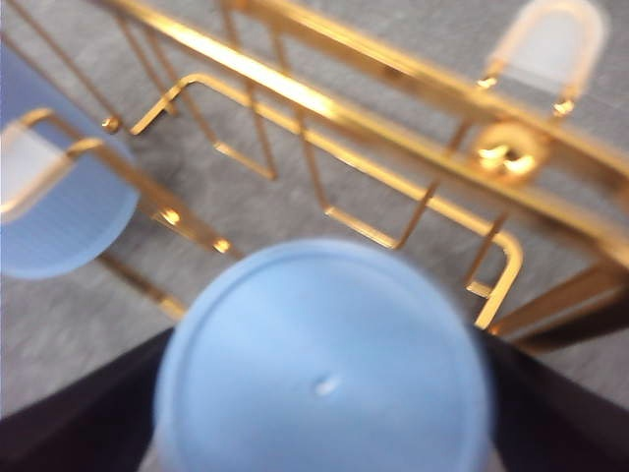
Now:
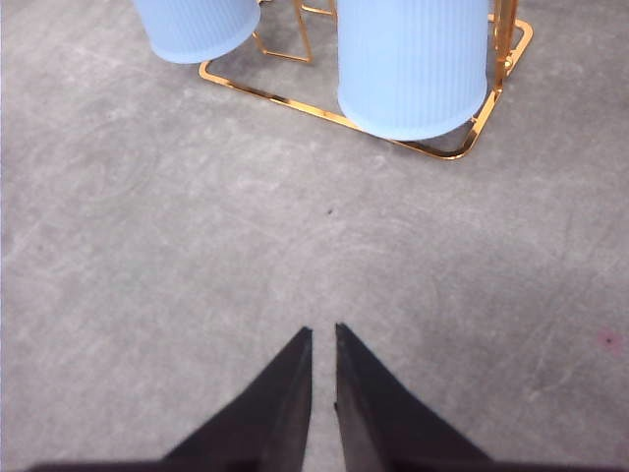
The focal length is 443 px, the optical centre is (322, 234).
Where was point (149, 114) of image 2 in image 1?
out of view
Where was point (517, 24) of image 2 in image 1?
[502, 242]
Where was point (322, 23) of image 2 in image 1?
[243, 170]
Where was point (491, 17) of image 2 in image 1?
[469, 219]
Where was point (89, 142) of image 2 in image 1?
out of view
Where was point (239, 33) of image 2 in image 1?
[97, 242]
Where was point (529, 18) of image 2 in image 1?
[519, 232]
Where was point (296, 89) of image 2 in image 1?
[190, 289]
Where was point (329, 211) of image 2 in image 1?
out of view
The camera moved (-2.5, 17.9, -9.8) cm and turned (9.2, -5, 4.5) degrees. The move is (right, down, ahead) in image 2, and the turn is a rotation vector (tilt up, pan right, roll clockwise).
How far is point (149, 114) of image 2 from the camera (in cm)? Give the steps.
Match in image 1: out of view, so can't triangulate
Estimated depth ≈ 35.5 cm
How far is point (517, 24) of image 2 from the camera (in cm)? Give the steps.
Match in image 1: (502, 242)
Lens distortion: small
Corrected for the turn = (502, 242) rotated by (-9.2, 5, -4.5) degrees = (555, 299)
Disparity in y = 299 - 24 = 275 px
Pixels from centre = 299 - 234 = 65 px
Depth = (focal length · move down - pixels from centre · move ahead) / disparity = (443 · 17.9 - 65 · (-9.8)) / 275 = (7929.7 - (-637)) / 275 = 8566.7 / 275 = 31.2 cm
